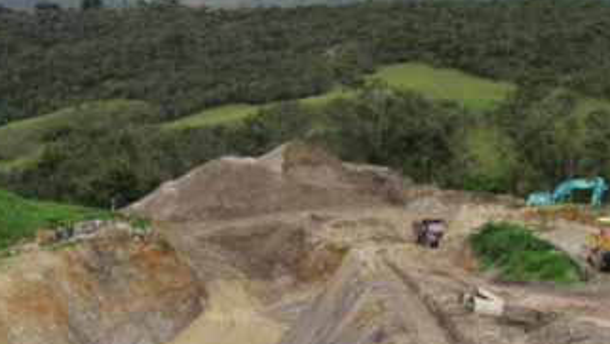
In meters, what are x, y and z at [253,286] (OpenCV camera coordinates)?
(-3.25, 7.17, 49.63)

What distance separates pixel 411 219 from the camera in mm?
57522

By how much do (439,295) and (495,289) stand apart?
2.72m

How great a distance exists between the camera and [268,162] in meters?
63.4

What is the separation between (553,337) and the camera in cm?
2855

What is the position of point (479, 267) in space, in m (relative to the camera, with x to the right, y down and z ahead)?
(8.53, 4.75, 40.07)

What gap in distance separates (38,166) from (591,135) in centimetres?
4973

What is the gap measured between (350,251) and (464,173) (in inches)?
1278

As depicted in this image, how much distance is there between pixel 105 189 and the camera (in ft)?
215

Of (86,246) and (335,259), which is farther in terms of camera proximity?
(335,259)

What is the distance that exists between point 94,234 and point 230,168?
22.1m

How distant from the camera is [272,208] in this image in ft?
197

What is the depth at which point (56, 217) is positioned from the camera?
1750 inches

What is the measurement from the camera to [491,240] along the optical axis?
41.0 m

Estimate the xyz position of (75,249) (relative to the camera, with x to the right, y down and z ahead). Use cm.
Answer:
(-1117, 376, 3781)

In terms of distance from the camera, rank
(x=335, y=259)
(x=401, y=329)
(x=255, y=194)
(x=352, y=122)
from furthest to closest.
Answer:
1. (x=352, y=122)
2. (x=255, y=194)
3. (x=335, y=259)
4. (x=401, y=329)

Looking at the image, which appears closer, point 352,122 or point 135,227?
point 135,227

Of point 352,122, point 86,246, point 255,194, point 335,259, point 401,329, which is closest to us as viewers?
point 401,329

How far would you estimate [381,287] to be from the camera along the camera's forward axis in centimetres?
3336

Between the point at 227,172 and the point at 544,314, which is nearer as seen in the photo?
the point at 544,314

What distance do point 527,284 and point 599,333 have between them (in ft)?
26.8

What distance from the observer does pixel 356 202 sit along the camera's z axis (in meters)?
62.5

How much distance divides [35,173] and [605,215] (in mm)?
51507
